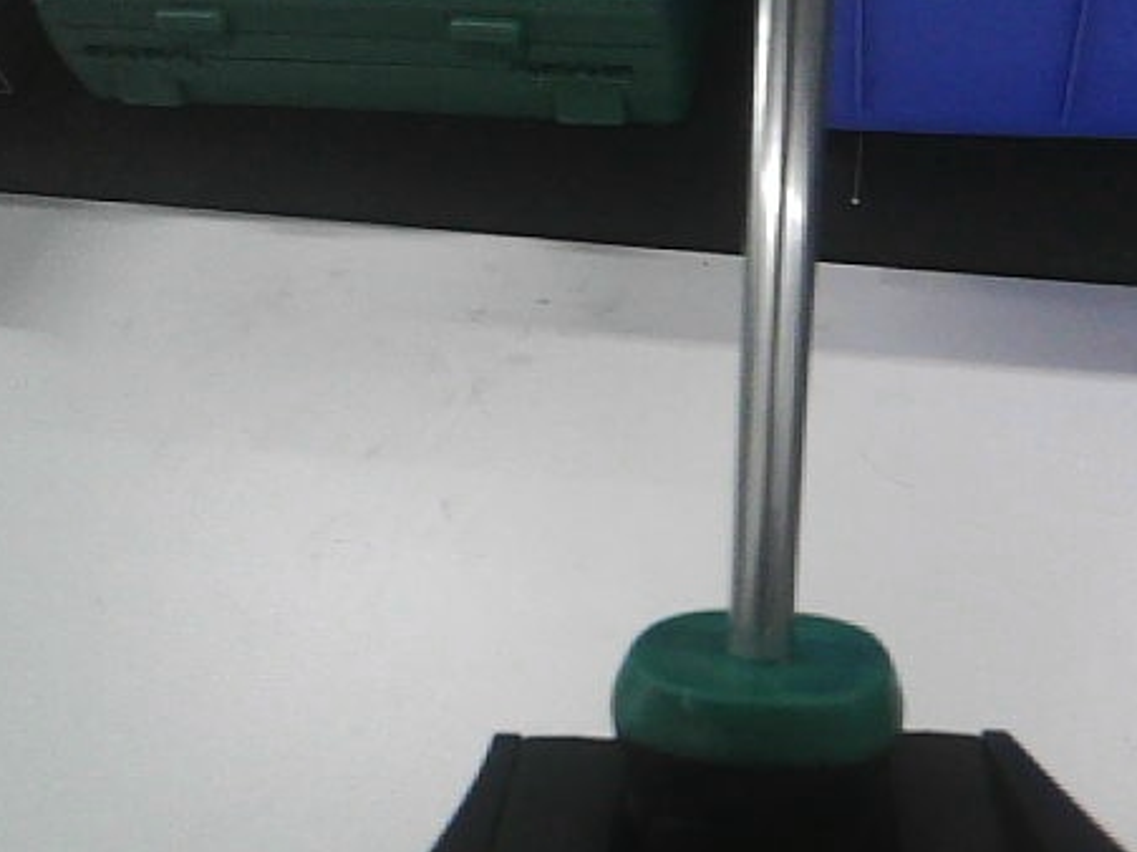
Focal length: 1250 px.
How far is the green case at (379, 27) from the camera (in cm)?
65.7
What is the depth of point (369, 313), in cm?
65.0
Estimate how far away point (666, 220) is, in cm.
66.0
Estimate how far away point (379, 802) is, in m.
0.491
